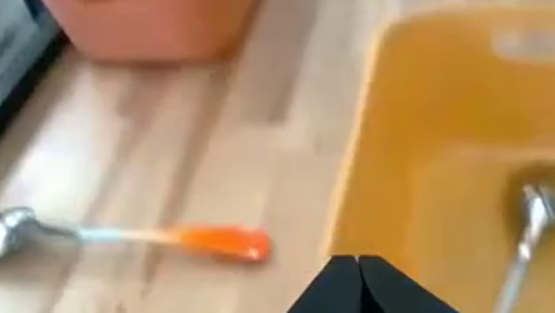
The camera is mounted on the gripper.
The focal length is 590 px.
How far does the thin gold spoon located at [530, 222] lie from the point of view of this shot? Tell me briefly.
Maybe 9.9 in.
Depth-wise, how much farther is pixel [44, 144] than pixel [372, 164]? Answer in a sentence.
It's 5.7 in farther away.
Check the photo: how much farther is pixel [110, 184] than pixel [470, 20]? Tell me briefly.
3.2 in farther.
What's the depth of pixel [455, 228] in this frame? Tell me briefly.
Estimated at 10.3 in.
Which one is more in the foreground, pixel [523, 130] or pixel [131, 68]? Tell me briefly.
Pixel [523, 130], by the look of it.
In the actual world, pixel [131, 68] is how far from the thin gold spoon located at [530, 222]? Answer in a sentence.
It's about 11.1 in.
